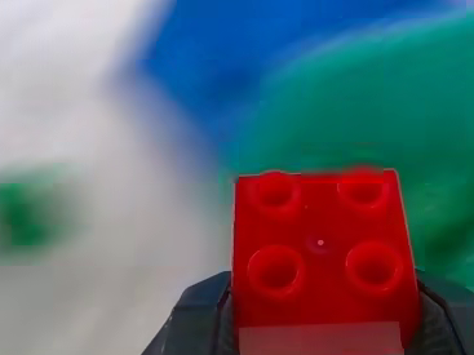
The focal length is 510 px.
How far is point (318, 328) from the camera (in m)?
0.084
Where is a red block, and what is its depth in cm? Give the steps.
Position in the image: (323, 265)
Endpoints: (232, 268), (413, 263)
Apparent size = sqrt((413 - 232)**2 + (268 - 263)**2) = 181 px
Physical size ~ 3.1 cm
Distance = focal length * physical size / apparent size = 510 * 3.1 / 181 = 8.7 cm
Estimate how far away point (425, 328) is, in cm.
8.1
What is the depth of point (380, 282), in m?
0.086
